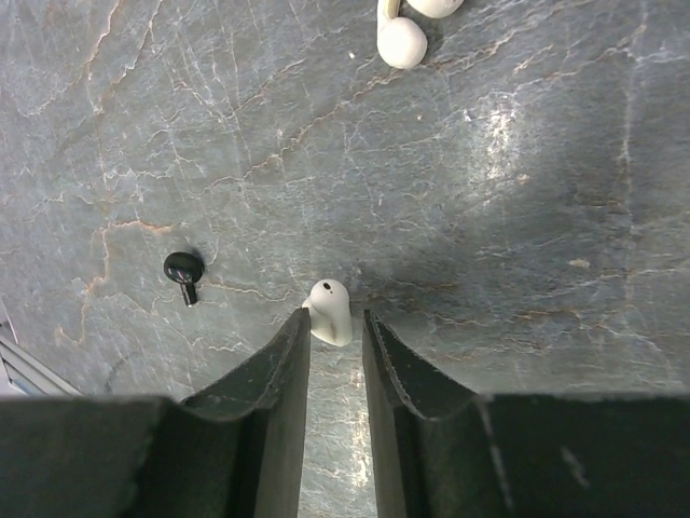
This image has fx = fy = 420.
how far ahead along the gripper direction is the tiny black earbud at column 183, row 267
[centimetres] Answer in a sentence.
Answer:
In the gripper's forward direction, the gap from the tips to the tiny black earbud at column 183, row 267 measures 4.8cm.
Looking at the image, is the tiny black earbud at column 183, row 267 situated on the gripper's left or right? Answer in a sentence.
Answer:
The tiny black earbud at column 183, row 267 is positioned to the gripper's left.
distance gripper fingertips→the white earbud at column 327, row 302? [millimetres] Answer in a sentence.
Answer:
The distance from the fingertips to the white earbud at column 327, row 302 is 7mm.
